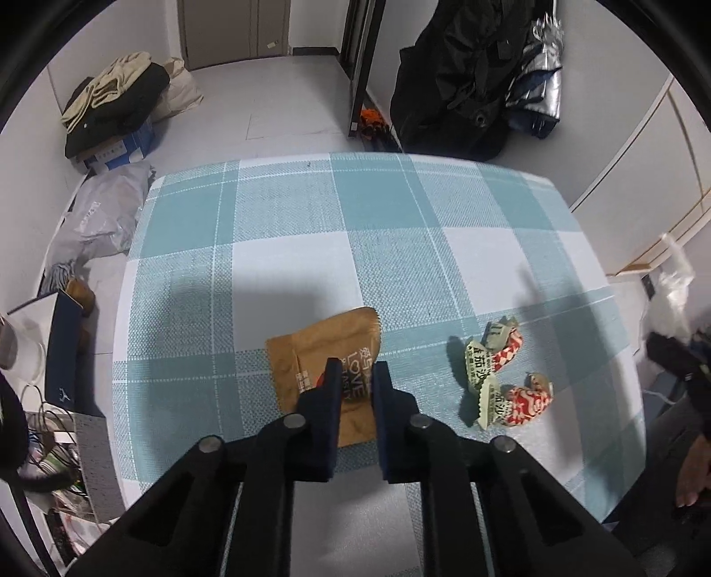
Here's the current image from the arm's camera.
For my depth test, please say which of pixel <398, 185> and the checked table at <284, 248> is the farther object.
It's pixel <398, 185>.

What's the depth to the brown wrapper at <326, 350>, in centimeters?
That's 12.3cm.

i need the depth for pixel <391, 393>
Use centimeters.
About 9.5cm.

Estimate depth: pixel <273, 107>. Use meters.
Close to 0.934m.

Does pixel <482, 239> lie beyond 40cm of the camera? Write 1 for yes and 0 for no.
0

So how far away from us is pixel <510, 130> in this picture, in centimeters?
30.9cm or so.

